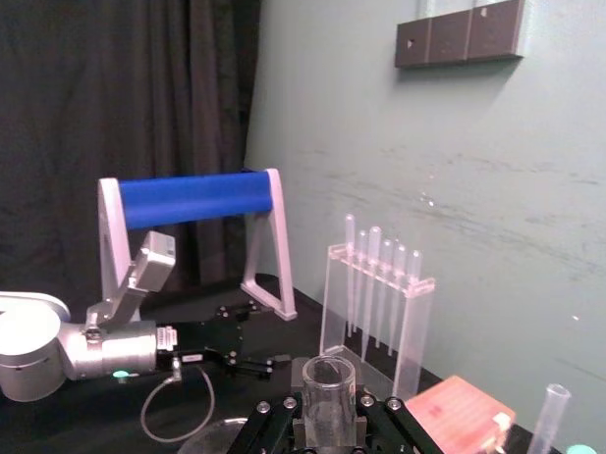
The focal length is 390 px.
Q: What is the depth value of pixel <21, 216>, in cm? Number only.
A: 105
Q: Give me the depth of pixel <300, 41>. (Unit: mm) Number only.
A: 1149
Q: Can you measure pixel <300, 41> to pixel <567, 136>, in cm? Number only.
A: 79
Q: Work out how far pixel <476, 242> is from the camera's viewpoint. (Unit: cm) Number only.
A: 79
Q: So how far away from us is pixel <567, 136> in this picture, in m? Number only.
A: 0.63
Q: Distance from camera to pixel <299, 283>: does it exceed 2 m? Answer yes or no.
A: no
